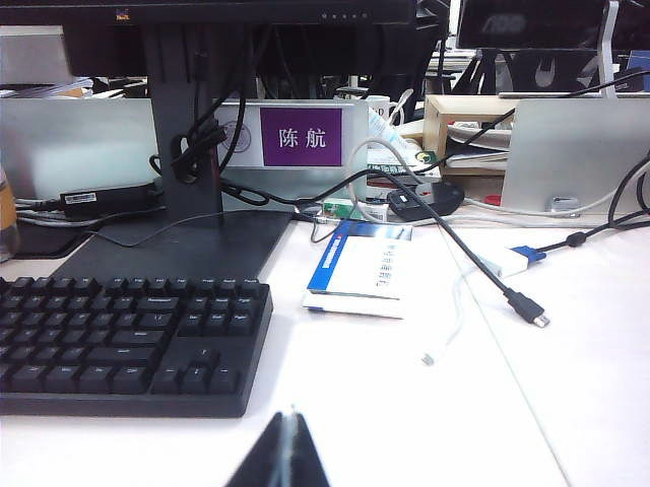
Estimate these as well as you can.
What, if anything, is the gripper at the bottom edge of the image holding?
Nothing
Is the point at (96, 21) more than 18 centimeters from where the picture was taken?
Yep
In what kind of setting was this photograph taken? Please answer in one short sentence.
The photograph shows a cluttered office workspace with a white desk.
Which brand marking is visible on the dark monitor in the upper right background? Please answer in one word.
AOC
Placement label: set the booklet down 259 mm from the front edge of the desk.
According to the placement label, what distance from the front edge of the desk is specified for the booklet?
259 mm
